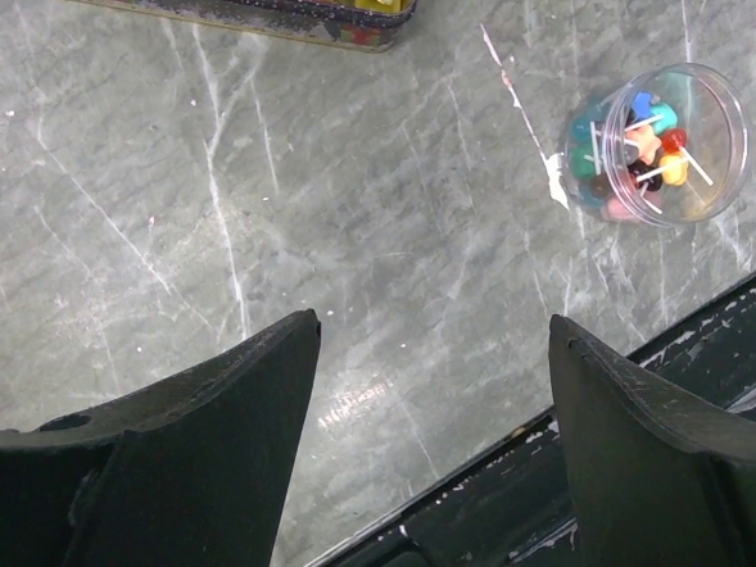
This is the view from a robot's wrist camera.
Q1. Along the gripper's pointing direction, how far is the fingertip plane from the small jar located at (653, 166)?
A. 4.6 inches
B. 6.7 inches
A1. B. 6.7 inches

Q2. Estimate how far the small jar located at (653, 166) sits to the left or right of the gripper tips.
A. 4.8 inches right
B. 4.8 inches left
A2. A. 4.8 inches right

